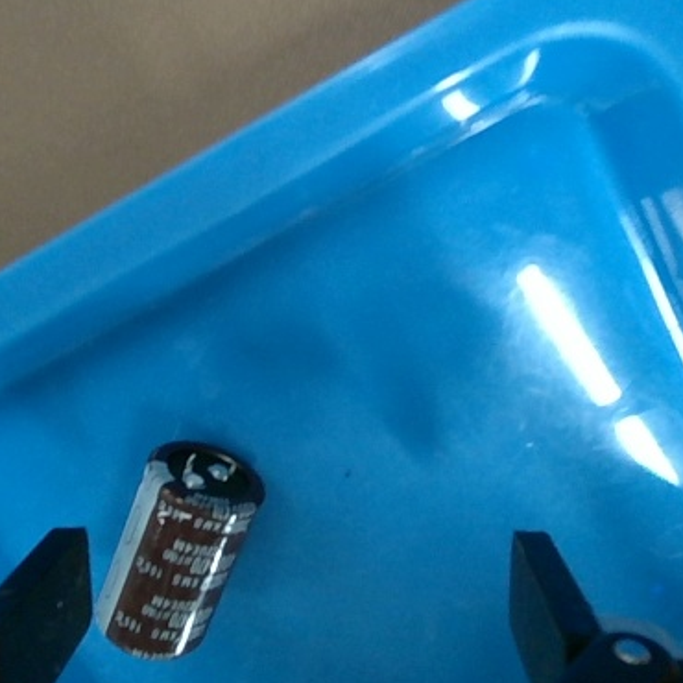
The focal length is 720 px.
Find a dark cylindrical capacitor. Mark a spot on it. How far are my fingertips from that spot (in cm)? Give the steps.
Where the fingertips would meet: at (300, 570), depth ~ 16.4 cm
Dark cylindrical capacitor: at (198, 499), depth ~ 16.5 cm
Forward = object depth - fingertip depth = 16.5 - 16.4 = 0.1 cm
Right of the fingertips ~ -2.4 cm
Down from the fingertips ~ -1.6 cm
Straight-line distance = sqrt(forward**2 + right**2 + down**2) = sqrt(0.1**2 + (-2.4)**2 + (-1.6)**2) = 2.9 cm
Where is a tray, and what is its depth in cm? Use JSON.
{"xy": [501, 287], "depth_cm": 17.8}
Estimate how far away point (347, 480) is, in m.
0.191
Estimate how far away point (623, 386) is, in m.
0.182
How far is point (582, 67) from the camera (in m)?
0.150
